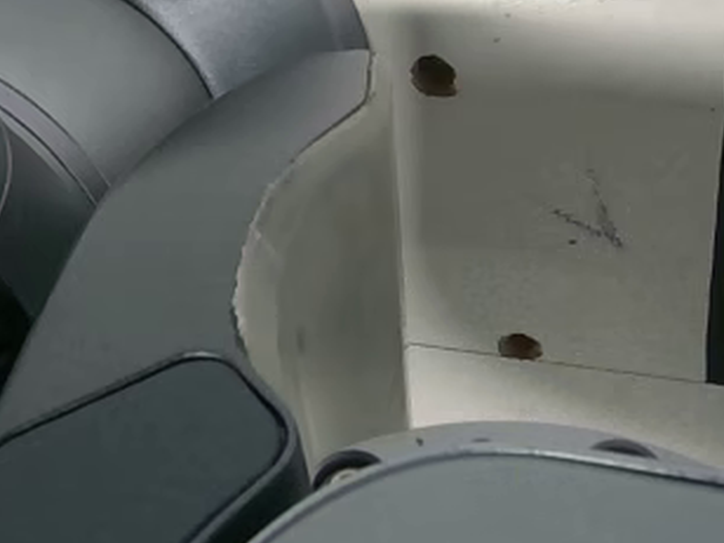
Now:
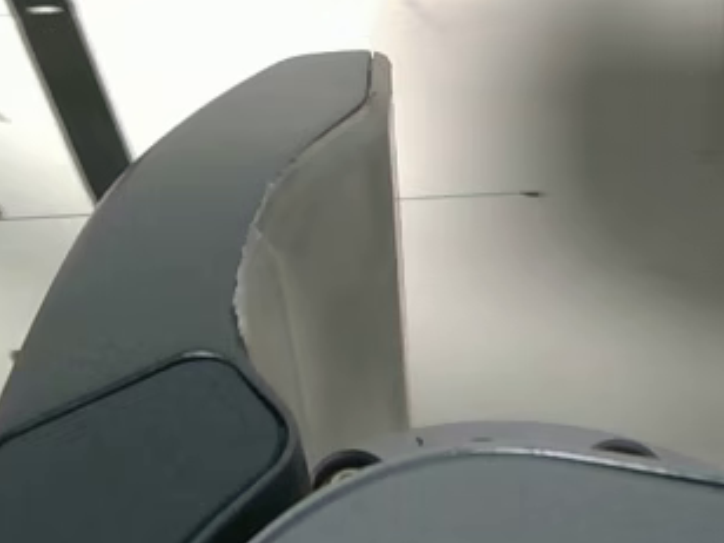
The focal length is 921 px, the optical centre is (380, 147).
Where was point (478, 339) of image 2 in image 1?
out of view
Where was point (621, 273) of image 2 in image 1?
out of view
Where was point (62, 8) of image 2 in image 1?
out of view
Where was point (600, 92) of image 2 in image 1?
out of view
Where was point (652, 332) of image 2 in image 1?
out of view
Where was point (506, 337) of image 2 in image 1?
out of view
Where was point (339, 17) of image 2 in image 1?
out of view
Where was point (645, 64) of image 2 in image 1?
out of view
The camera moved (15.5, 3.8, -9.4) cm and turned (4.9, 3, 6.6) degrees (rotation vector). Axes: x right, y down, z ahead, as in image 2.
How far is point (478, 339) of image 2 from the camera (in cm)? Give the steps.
Match in image 1: out of view, so can't triangulate
Depth by eye ≈ 28.6 cm
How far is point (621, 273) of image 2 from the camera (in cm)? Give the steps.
Match in image 1: out of view, so can't triangulate
Depth by eye ≈ 26.3 cm
